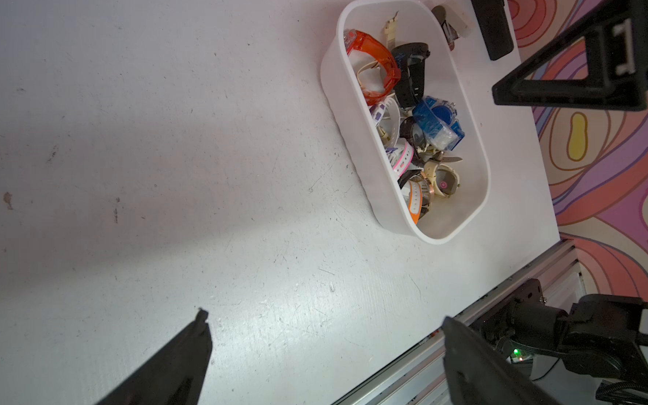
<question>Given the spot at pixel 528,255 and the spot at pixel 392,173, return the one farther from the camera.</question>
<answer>the spot at pixel 528,255</answer>
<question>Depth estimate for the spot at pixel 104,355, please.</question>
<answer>6.9 in</answer>
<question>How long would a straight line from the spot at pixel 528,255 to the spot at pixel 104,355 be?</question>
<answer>24.1 in</answer>
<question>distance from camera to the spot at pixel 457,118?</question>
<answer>12.1 in</answer>
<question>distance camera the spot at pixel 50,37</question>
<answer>6.9 in</answer>
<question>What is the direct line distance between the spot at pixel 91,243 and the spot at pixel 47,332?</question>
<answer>2.2 in</answer>
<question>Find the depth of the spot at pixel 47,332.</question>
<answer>6.4 in</answer>
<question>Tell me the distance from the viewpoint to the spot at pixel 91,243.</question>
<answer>6.9 in</answer>
